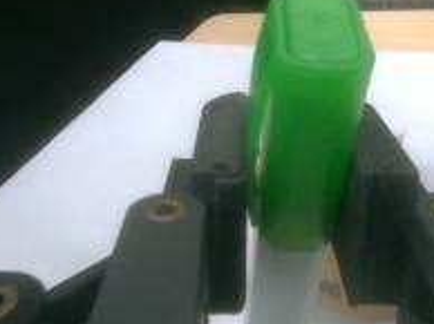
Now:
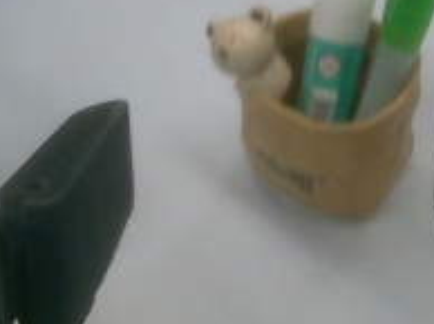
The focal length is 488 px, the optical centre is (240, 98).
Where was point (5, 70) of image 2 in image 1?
[48, 244]
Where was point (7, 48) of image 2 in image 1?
[48, 223]
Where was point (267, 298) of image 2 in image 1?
out of view
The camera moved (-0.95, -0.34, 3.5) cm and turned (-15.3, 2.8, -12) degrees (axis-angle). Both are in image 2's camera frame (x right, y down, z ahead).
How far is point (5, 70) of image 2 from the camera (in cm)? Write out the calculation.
In image 1: (48, 244)
Lens distortion: small
Without the rotation = (48, 244) rotated by (15.3, -2.8, 12) degrees = (14, 68)
Disparity in x = 14 − 5 = 9 px, too small to triangulate
Estimated depth ≈ 37.3 cm
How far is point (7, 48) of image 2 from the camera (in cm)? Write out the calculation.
In image 1: (48, 223)
Lens distortion: small
Without the rotation = (48, 223) rotated by (15.3, -2.8, 12) degrees = (16, 47)
Disparity in x = 16 − 7 = 9 px, too small to triangulate
Estimated depth ≈ 39.1 cm
